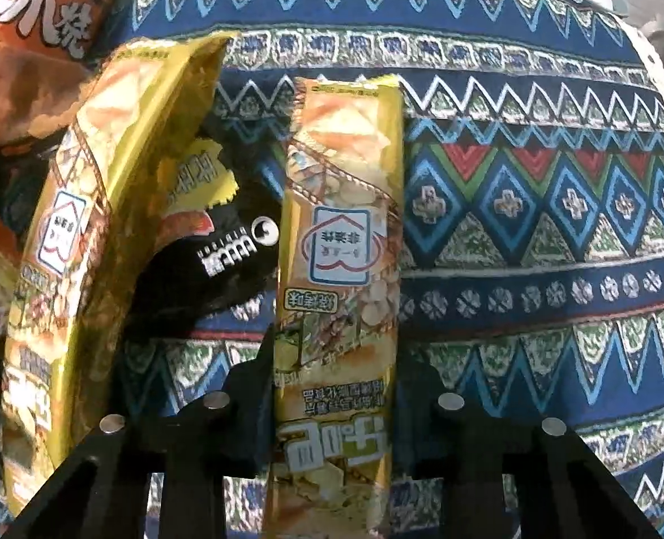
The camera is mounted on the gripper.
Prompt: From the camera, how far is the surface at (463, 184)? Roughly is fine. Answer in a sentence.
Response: That's 14 cm.

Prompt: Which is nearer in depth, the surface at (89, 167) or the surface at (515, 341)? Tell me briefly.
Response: The surface at (89, 167).

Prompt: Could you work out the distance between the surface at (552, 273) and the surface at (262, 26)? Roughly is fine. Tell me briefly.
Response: Around 19 cm.

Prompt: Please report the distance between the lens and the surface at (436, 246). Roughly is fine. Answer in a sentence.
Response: I'd say 14 cm.

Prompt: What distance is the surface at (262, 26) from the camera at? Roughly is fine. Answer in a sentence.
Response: I'd estimate 15 cm.

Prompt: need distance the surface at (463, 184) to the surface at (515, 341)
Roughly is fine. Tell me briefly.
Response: Estimated: 7 cm.

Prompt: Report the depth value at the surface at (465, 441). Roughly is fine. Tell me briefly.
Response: 7 cm.

